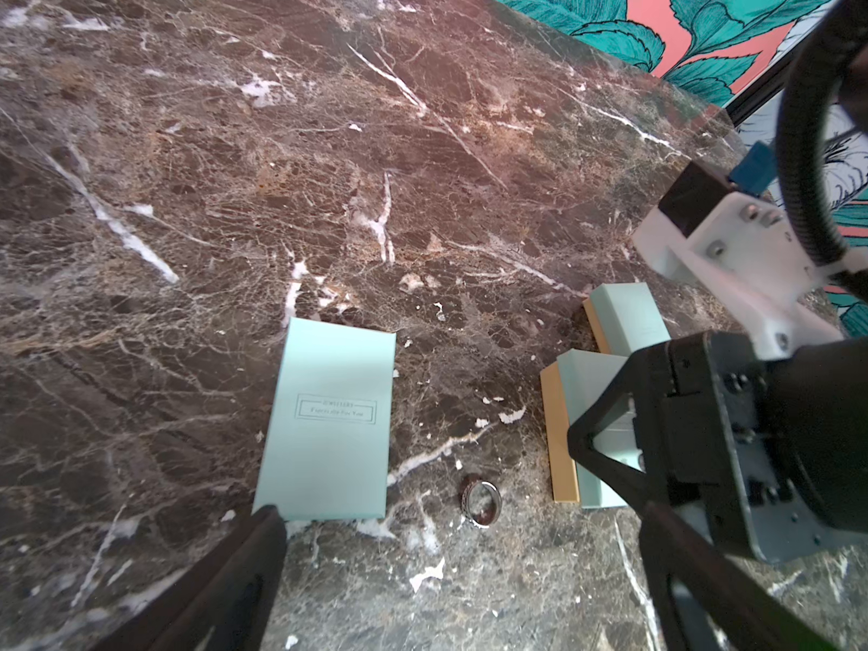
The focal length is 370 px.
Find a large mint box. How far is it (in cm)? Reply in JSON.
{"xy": [325, 457], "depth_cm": 15.5}
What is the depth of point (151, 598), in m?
0.138
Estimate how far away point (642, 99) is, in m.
0.514
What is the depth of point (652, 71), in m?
0.600
